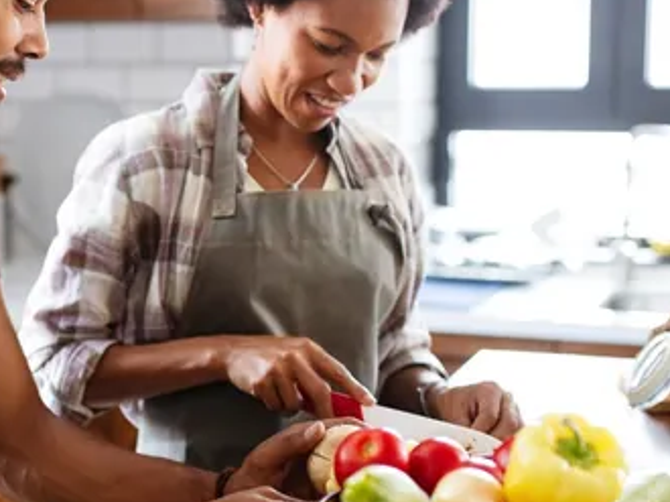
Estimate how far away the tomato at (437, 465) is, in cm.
132.7
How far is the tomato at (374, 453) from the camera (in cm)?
137.6
